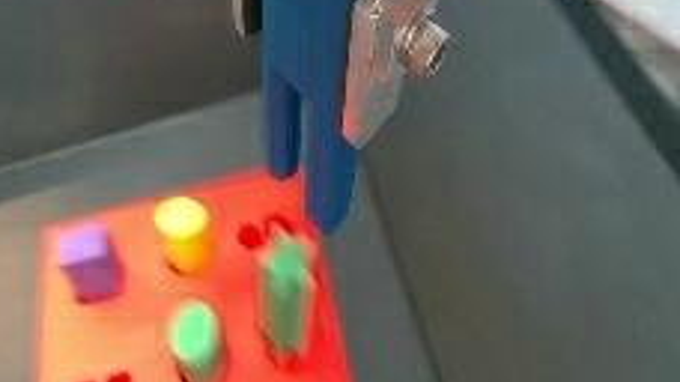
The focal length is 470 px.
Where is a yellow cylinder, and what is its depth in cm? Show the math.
Position in the image: (183, 225)
Opposite edges: (163, 237), (208, 233)
Size in the image = sqrt((208 - 163)^2 + (237 - 233)^2) = 45 px
Real size ≈ 3.4 cm
Depth = focal length * real size / size in the image = 470 * 3.4 / 45 = 35.5 cm
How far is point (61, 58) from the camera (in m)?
0.449
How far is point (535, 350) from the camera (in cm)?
34.8
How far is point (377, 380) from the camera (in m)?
0.403
